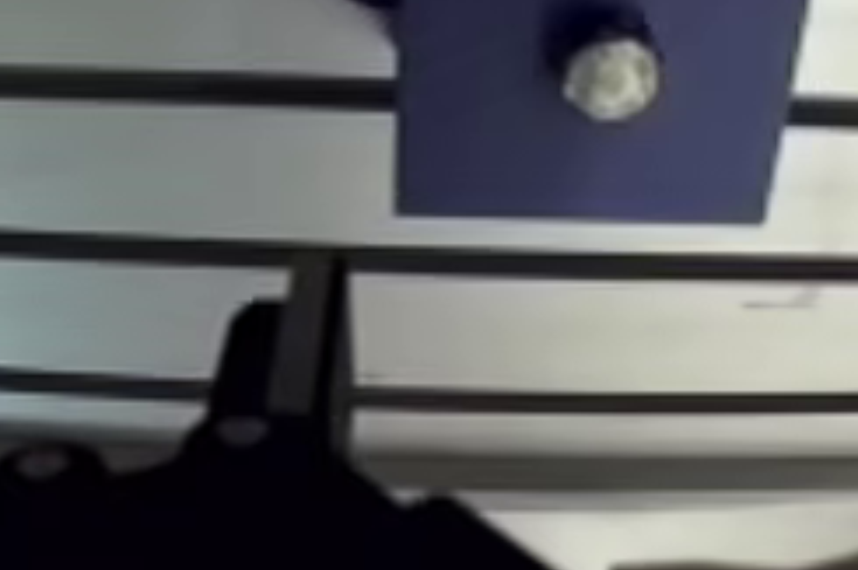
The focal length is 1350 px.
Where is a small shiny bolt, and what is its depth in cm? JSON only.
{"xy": [611, 82], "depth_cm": 23.6}
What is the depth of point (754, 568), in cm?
41.2
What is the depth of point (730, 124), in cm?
25.2
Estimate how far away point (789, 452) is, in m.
0.40
